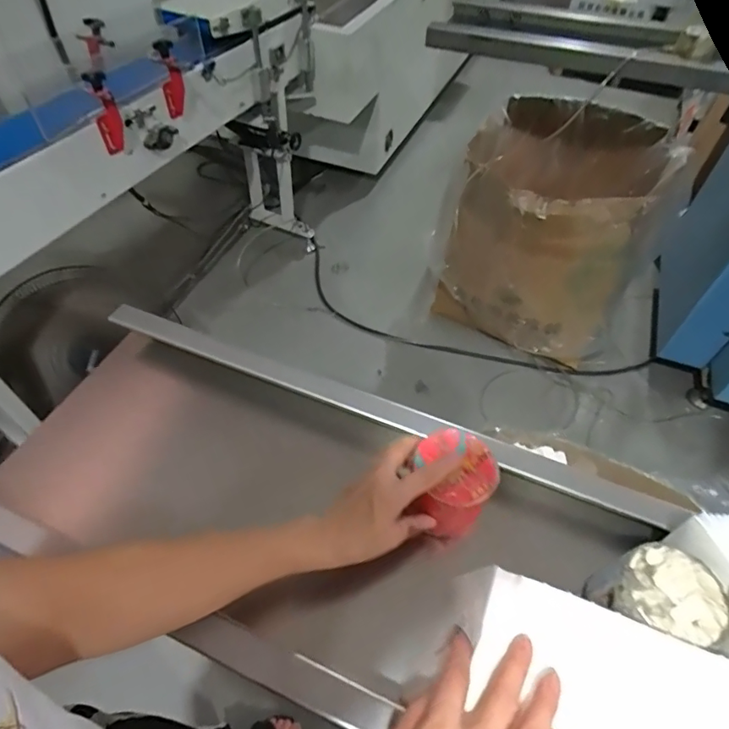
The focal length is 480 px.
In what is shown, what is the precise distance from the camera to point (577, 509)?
556 millimetres

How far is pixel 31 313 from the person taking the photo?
4.319ft

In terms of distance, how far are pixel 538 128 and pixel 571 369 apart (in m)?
0.903

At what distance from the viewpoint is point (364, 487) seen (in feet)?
1.473

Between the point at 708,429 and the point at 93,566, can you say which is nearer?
the point at 93,566

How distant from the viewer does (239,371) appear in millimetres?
599

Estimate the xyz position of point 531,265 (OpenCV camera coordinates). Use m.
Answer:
(0.502, -0.296, 1.434)

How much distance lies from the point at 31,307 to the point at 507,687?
4.831ft

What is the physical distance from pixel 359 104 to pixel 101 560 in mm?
2116

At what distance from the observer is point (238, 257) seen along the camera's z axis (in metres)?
2.057

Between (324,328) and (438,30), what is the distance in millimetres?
1007

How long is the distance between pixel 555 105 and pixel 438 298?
79.0 centimetres

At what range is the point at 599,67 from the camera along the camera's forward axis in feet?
4.461

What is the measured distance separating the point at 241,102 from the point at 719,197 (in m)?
1.693

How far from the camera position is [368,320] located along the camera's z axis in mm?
2062

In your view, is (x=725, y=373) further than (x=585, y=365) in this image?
No

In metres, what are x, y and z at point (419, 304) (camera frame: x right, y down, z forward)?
(0.227, -0.248, 1.987)

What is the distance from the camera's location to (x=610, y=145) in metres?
1.661

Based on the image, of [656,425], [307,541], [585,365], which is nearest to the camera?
[307,541]

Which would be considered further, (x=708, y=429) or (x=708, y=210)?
(x=708, y=210)

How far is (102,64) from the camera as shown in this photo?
1366 millimetres

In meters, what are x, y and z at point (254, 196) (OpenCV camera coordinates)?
(-0.491, -0.747, 2.125)

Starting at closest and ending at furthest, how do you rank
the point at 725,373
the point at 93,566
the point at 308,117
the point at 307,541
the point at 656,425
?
the point at 93,566 < the point at 307,541 < the point at 725,373 < the point at 656,425 < the point at 308,117
